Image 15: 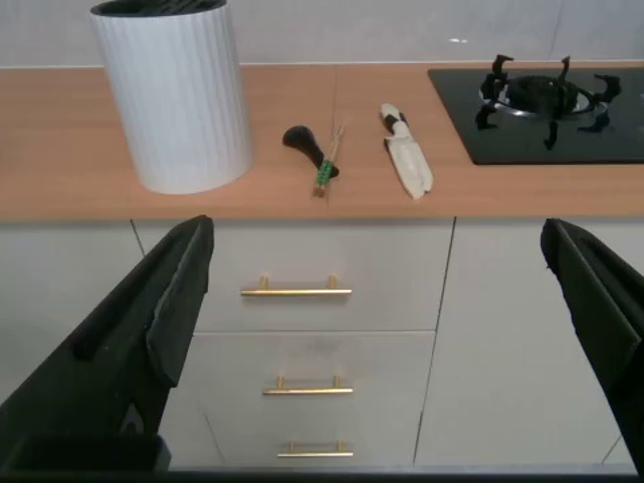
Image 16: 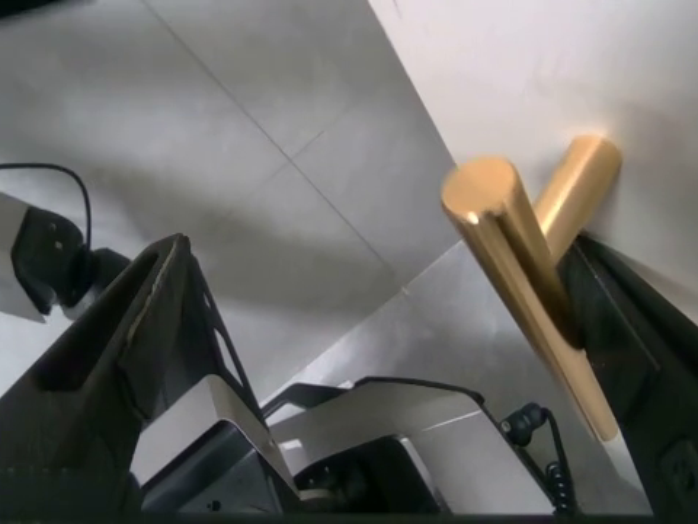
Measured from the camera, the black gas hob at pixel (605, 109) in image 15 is 26.6 inches away.
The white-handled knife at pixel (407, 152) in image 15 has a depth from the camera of 22.1 inches.
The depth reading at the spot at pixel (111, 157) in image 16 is 21.8 inches.
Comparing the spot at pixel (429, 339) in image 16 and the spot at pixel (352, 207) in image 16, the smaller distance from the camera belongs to the spot at pixel (352, 207) in image 16.
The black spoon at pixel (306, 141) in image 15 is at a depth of 22.8 inches.
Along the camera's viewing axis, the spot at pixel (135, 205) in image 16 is 23.7 inches out.
